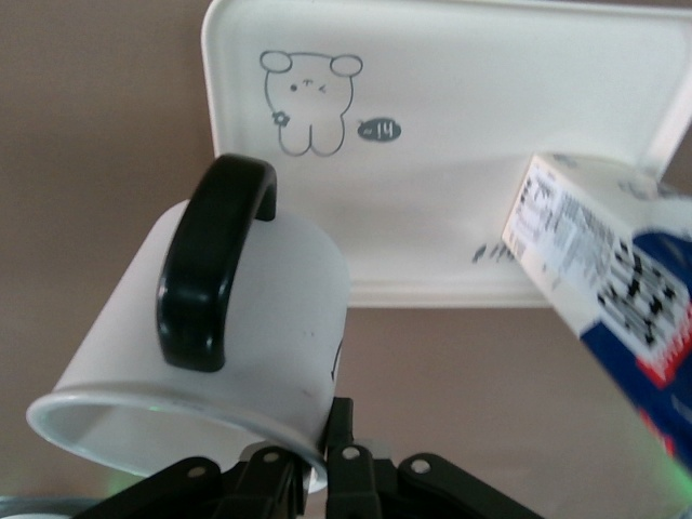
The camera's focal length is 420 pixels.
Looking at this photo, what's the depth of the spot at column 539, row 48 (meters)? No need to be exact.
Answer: 0.24 m.
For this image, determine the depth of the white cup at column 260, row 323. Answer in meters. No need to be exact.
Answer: 0.12 m.
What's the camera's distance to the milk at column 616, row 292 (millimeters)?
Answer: 217 mm.
